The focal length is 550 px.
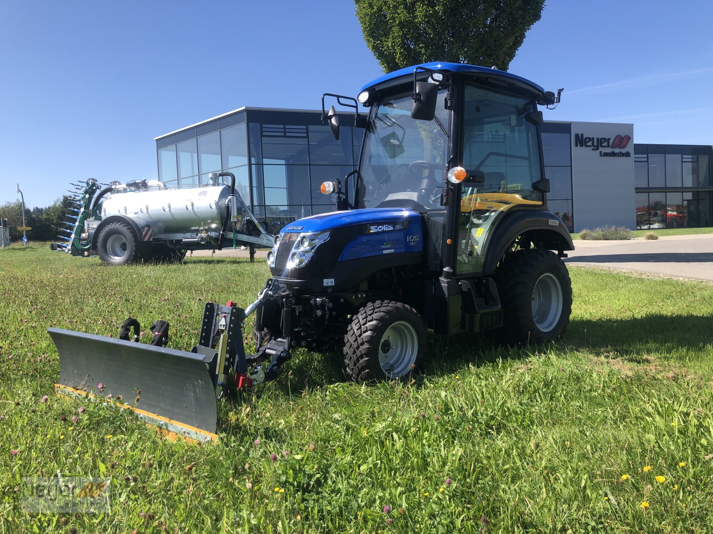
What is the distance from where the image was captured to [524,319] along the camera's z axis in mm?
4902

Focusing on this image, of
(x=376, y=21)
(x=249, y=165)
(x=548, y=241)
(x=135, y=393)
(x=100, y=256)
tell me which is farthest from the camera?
(x=249, y=165)

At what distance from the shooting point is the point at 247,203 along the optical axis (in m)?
23.8

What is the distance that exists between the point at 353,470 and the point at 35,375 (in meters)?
2.93

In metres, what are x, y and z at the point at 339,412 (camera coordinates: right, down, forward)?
(-0.11, 0.93, 3.54)

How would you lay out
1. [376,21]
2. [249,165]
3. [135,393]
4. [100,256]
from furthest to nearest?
1. [249,165]
2. [100,256]
3. [376,21]
4. [135,393]

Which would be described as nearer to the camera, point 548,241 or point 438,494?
point 438,494

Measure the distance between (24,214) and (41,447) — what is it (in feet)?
140

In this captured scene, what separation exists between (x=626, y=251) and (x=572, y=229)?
14617mm

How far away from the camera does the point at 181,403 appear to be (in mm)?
3320

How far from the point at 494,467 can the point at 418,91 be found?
8.18 ft

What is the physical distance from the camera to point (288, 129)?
24266 millimetres

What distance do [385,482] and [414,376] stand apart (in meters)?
1.62

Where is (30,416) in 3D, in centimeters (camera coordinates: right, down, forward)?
(-203, 93, 344)

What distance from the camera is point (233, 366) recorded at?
3.64 m

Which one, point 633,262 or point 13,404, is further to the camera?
point 633,262

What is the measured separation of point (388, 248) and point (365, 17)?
967 centimetres

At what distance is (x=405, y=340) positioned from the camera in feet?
13.9

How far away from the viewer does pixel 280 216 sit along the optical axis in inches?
973

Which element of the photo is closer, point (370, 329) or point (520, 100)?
point (370, 329)

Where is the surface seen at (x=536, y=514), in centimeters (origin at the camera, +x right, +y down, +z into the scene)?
(77, 106, 236)

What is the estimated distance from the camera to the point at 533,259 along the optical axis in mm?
5156

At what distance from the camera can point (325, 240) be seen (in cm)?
404
